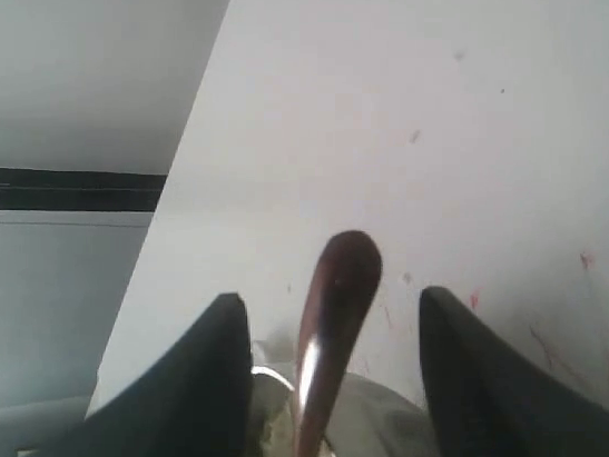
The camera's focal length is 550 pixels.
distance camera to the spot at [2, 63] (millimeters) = 928
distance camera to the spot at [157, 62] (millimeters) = 991
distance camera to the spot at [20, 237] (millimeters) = 1207
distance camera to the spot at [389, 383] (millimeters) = 230
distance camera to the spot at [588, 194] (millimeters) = 150
